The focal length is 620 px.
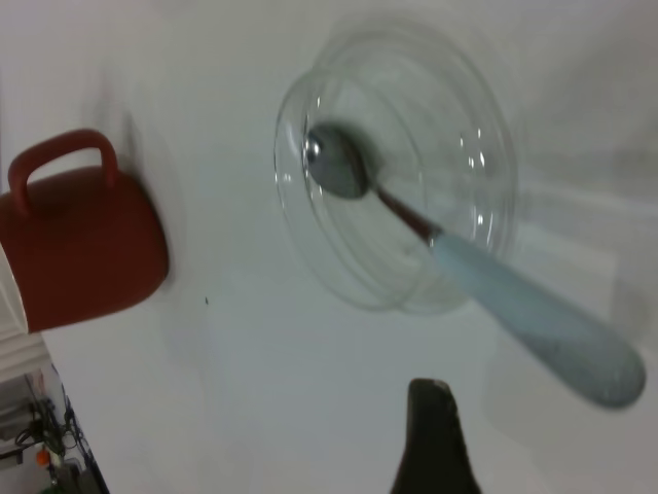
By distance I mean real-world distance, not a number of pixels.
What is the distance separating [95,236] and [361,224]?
0.654ft

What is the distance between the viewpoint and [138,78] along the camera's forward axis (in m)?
0.341

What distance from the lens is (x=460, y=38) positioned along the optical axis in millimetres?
164

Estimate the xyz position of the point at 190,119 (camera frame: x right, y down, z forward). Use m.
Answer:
(-0.065, -0.065, 0.307)

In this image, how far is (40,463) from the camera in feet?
7.535

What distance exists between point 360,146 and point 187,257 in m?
0.188

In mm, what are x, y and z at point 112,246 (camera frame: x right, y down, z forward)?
(-123, -4, 366)

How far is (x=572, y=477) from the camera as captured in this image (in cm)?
18.2

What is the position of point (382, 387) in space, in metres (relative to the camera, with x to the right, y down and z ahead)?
(0.023, 0.053, 0.245)

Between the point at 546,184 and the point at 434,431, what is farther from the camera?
the point at 546,184

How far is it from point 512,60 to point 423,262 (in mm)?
72

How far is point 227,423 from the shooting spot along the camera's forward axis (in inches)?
15.86

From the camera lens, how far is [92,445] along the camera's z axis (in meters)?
0.893

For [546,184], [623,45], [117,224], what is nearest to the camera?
[623,45]

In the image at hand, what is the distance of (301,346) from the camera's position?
0.289m

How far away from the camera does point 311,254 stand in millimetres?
256

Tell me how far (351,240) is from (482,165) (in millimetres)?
71

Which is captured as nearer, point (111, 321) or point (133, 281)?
point (133, 281)

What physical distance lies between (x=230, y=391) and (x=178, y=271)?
0.264 ft

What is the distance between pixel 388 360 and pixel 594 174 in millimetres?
115

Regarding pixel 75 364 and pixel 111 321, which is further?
pixel 75 364

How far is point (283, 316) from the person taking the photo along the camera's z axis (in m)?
0.295

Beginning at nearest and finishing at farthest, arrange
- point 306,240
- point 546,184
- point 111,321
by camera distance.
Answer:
point 546,184, point 306,240, point 111,321
